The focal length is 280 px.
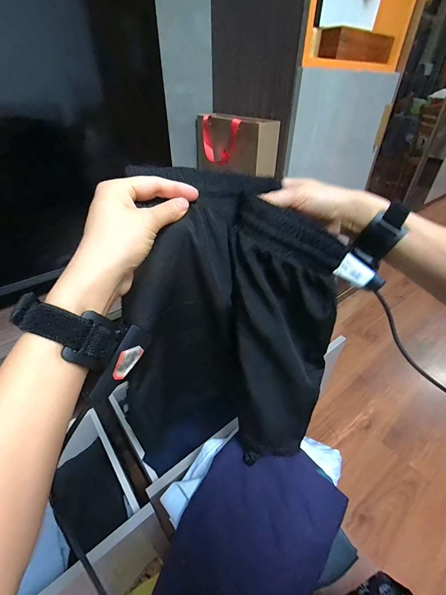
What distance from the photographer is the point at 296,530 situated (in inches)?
15.49

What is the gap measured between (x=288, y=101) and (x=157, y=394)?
74.6 centimetres

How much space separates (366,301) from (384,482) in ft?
3.45

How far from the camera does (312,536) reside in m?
0.39

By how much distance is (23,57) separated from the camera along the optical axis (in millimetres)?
1043

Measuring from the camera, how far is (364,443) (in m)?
0.96

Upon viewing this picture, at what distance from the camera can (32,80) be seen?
1.09 metres

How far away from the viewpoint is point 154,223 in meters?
0.22

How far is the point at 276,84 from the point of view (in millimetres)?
701

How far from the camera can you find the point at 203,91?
885 millimetres

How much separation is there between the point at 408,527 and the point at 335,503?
63.3 centimetres

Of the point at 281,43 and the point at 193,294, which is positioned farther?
the point at 281,43

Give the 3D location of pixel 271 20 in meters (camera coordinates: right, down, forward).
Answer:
(0.115, -0.658, 0.653)

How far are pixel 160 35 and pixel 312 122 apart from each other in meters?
0.51

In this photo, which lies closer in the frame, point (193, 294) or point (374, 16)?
point (193, 294)

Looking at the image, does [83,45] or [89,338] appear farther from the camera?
[83,45]

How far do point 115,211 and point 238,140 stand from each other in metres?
0.68

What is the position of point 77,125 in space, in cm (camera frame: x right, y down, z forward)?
(-64.3, -76.2, 121.7)

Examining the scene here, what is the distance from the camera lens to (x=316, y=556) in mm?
378

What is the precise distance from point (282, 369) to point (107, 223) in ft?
0.88

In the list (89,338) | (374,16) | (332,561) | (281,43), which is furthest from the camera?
(374,16)

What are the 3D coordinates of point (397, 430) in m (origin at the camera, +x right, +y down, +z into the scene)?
(0.668, 0.507, 1.053)

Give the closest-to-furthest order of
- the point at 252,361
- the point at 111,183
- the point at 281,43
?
the point at 111,183
the point at 252,361
the point at 281,43
